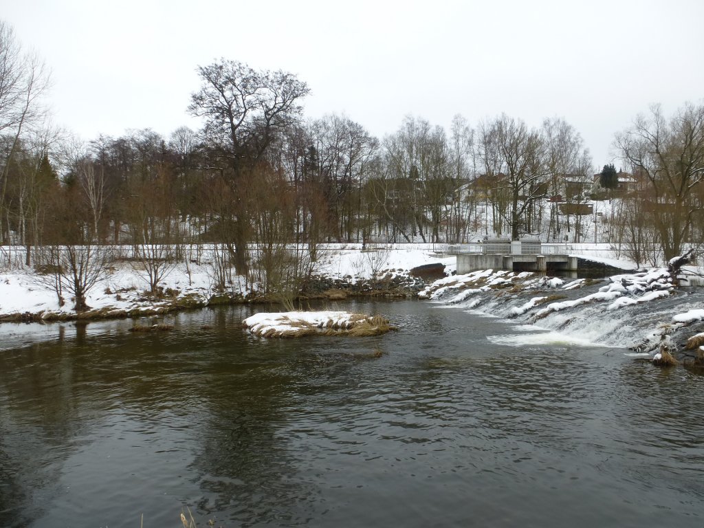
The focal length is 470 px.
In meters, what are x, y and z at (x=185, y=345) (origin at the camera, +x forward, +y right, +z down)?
(16.42, -5.76, 2.83)

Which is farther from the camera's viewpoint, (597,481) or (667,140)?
(667,140)

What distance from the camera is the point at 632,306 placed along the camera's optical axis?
662 inches

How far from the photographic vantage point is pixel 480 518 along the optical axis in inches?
211

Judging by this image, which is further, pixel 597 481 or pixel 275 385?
pixel 275 385

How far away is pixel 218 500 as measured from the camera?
586 cm

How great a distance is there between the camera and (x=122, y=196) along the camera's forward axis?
149 feet

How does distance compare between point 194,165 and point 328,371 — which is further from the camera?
point 194,165

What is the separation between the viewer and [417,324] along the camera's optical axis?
19859mm

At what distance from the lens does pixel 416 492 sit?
19.6 feet

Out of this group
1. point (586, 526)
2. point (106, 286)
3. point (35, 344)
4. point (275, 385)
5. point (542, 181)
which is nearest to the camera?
point (586, 526)

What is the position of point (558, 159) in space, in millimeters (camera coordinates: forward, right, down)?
(48750, 21292, -10734)

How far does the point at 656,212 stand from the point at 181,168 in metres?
39.9

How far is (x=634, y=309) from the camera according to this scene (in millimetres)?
16391

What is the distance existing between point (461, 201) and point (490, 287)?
1143 inches

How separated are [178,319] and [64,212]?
8.44 meters

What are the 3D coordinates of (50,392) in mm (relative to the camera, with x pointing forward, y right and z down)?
(10812, -6891, 2931)

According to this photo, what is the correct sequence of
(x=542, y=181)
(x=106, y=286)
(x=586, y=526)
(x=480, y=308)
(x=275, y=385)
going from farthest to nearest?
1. (x=542, y=181)
2. (x=106, y=286)
3. (x=480, y=308)
4. (x=275, y=385)
5. (x=586, y=526)

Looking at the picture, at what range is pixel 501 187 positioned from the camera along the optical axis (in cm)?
4550

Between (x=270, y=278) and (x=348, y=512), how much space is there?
21.2 metres

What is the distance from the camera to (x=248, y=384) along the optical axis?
11062mm

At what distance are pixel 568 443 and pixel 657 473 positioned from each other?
48.6 inches

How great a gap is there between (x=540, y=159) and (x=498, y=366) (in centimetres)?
3785
